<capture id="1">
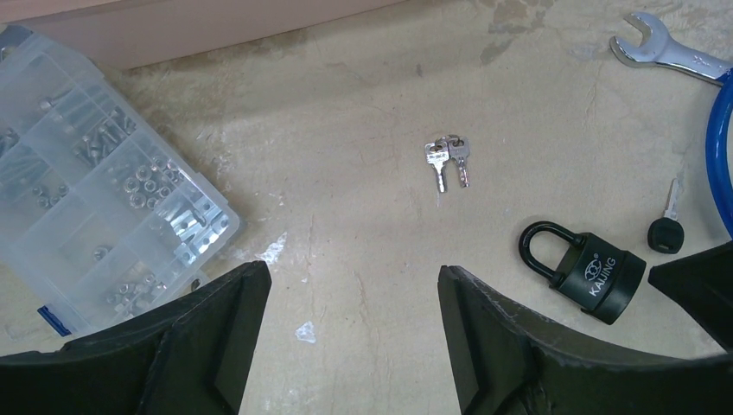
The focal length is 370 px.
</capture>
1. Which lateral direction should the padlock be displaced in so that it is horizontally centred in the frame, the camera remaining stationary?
left
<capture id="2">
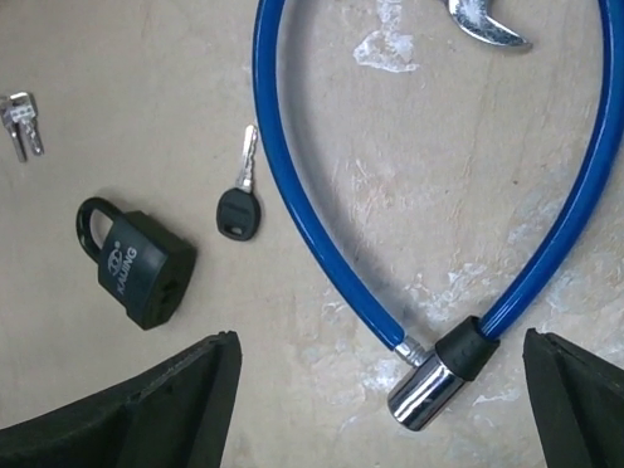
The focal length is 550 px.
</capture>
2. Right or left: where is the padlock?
left
